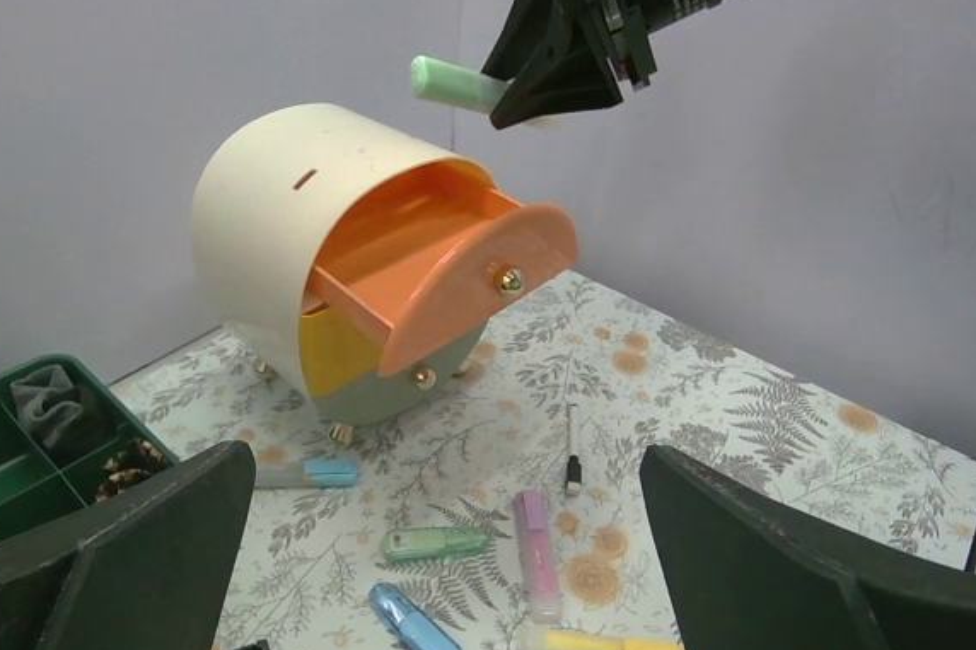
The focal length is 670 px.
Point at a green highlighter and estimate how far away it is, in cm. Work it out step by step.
Pixel: (406, 543)
Edges: (382, 546), (488, 540)
Size in the image = √((488 - 382)² + (546 - 540)²) = 106 px
Physical size ≈ 8.6 cm
Distance = focal length · physical size / size in the image = 670 · 8.6 / 106 = 54.4 cm
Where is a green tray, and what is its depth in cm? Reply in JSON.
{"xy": [12, 464], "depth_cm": 57.3}
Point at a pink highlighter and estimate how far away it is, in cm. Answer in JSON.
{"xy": [531, 512], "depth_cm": 56.0}
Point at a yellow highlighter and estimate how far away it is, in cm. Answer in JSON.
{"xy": [555, 645], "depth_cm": 48.1}
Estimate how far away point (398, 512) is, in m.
0.572
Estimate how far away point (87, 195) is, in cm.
57.8
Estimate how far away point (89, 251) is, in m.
0.604
